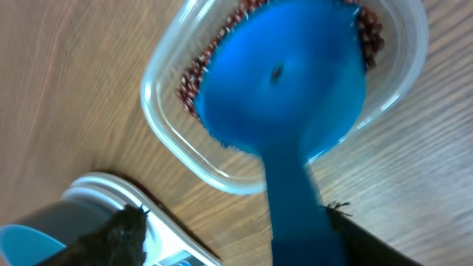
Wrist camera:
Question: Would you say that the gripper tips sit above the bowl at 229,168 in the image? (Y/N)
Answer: N

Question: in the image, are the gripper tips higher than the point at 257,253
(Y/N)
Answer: Y

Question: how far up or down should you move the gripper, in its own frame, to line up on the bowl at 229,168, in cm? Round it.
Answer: 7 cm down

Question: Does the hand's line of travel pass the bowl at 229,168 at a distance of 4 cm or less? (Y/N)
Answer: N

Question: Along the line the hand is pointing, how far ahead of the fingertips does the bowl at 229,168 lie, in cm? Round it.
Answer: 15 cm

